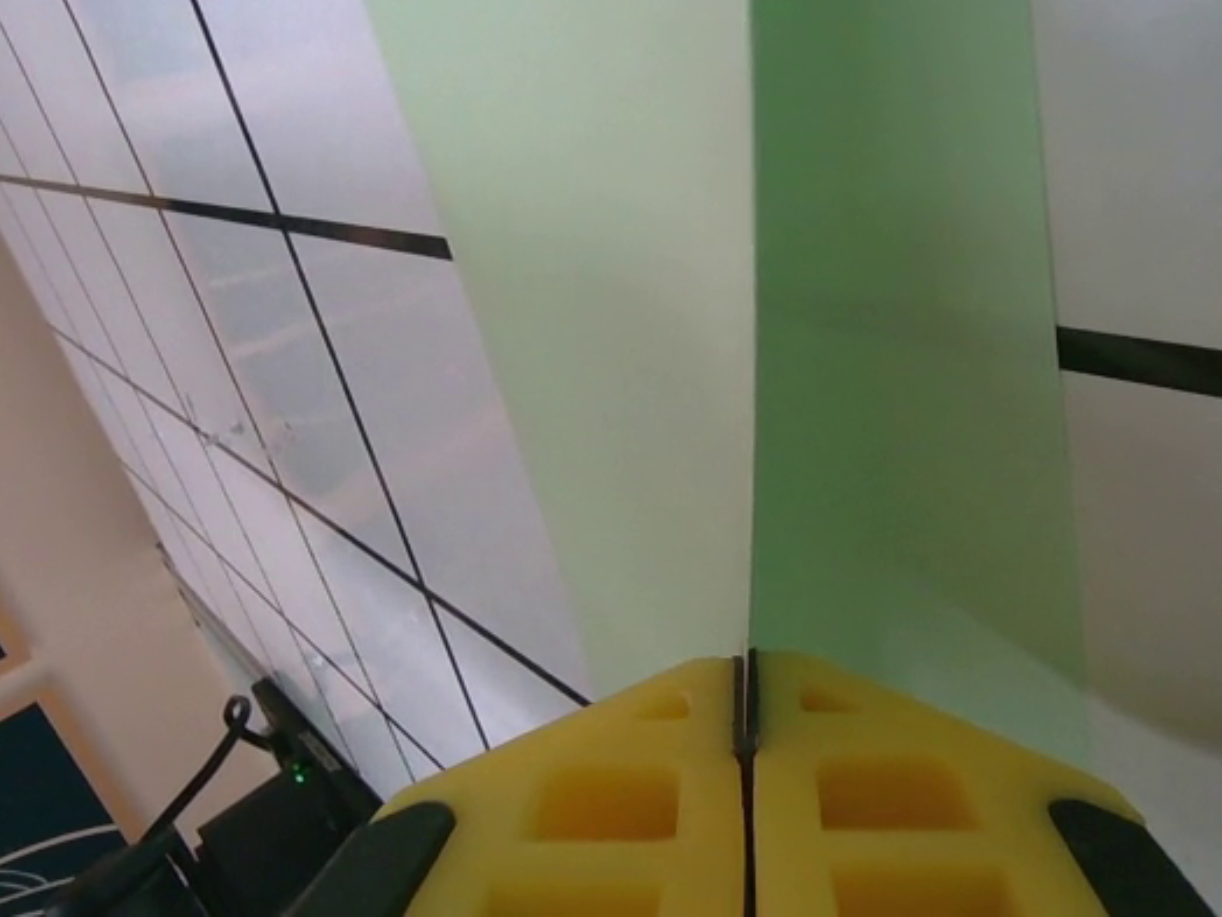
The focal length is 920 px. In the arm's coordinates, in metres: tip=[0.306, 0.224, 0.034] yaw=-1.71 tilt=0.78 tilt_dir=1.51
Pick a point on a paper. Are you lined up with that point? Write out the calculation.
Paper: pixel (612, 218)
Going straight down, the gripper lands at: (869, 601)
Offset right in the image ~ -0.040 m
Offset up in the image ~ 0.037 m
Image right, in the arm's axes = (cos(yaw), sin(yaw)) = (cos(-1.71), sin(-1.71)) = (-0.139, -0.990)
Image up, in the arm's axes = (-sin(yaw), cos(yaw)) = (0.990, -0.139)
Move = offset right * image right + offset up * image up = -0.040 * (-0.139, -0.990) + 0.037 * (0.990, -0.139) = (0.042, 0.034) m
New position = tip + move = (0.306, 0.224) + (0.042, 0.034) = (0.348, 0.258) m
Distance to move = sqrt(0.042**2 + 0.034**2) = 0.054 m
Lined up (within 0.02 m)? 0.054 >= 0.02, so no
